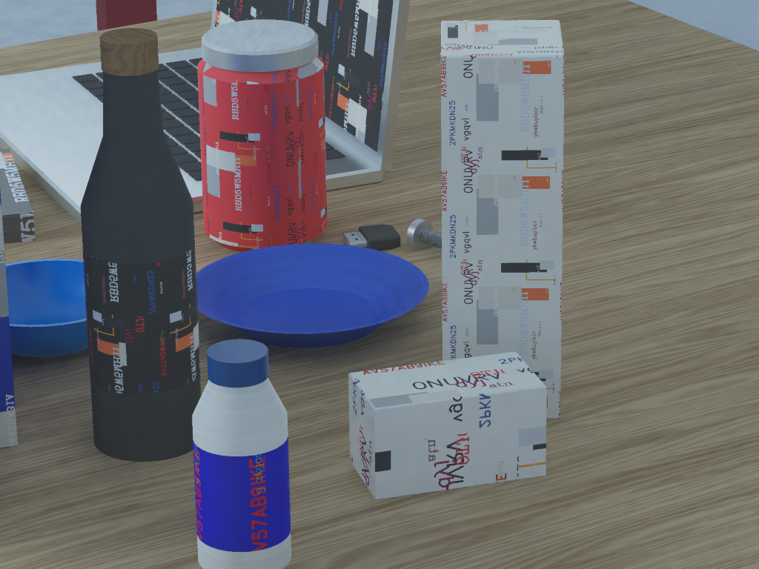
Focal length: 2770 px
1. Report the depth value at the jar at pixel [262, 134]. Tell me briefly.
Roughly 1.75 m from the viewpoint.
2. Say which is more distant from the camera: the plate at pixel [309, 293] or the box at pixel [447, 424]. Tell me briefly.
The more distant is the plate.
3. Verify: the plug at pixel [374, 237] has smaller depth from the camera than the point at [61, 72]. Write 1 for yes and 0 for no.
1
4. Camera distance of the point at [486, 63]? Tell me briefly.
Estimated at 1.47 m.
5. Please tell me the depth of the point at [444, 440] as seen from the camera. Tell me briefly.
Close to 1.45 m.
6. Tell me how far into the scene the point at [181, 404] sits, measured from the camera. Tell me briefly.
It's about 1.50 m away.
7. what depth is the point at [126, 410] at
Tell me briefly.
It's roughly 1.49 m from the lens.
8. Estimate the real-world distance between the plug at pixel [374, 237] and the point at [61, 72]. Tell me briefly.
0.43 m or so.
